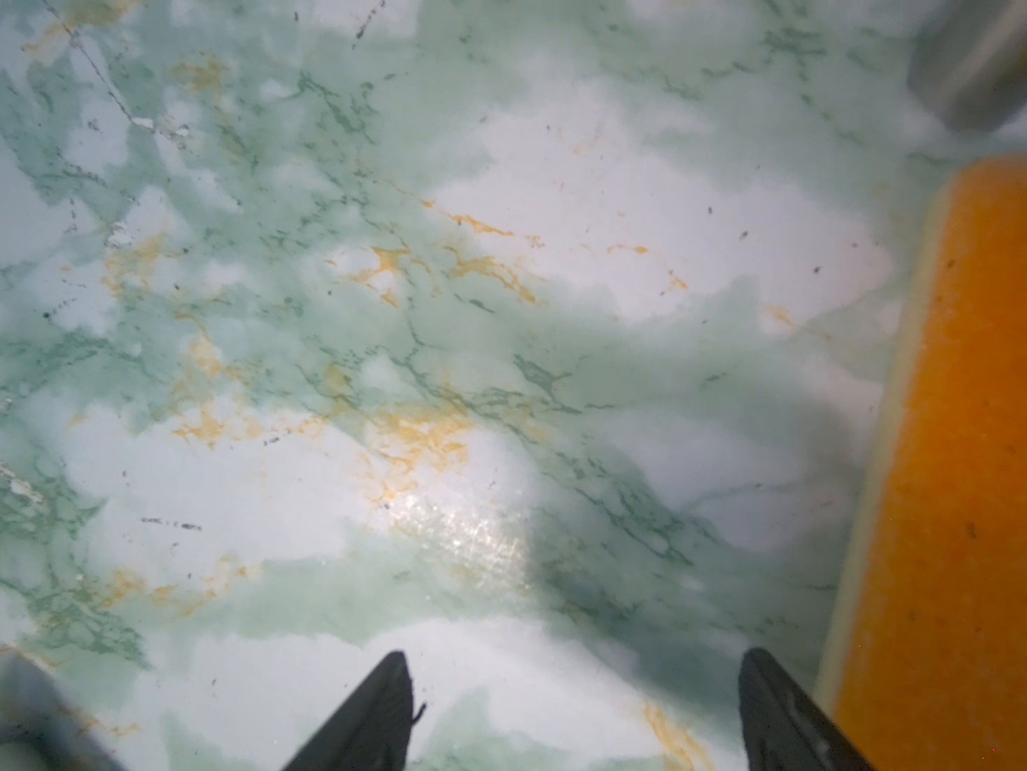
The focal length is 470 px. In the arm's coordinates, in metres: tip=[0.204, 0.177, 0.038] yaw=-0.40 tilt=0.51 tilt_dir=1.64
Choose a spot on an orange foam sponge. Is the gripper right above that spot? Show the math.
Orange foam sponge: at (1014, 665)
Where the gripper would land: (596, 610)
Gap right in the picture ≈ 0.079 m
Gap up in the picture ≈ 0.007 m, after correcting for the viewing angle (in raw pixels, the point is below the landing spot)
Picture right, in the arm's axes = (cos(yaw), sin(yaw)) = (cos(-0.40), sin(-0.40)) = (0.921, -0.389)
Picture up, in the arm's axes = (-sin(yaw), cos(yaw)) = (0.389, 0.921)
Move = gap right × picture right + gap up × picture up = 0.079 × (0.921, -0.389) + 0.007 × (0.389, 0.921) = (0.075, -0.024) m
Goal = tip + move = (0.204, 0.177) + (0.075, -0.024) = (0.279, 0.153) m
Distance to move = √(0.075² + (-0.024)²) = 0.079 m
Lined up (within 0.02 m)? 0.079 ≥ 0.02, so no
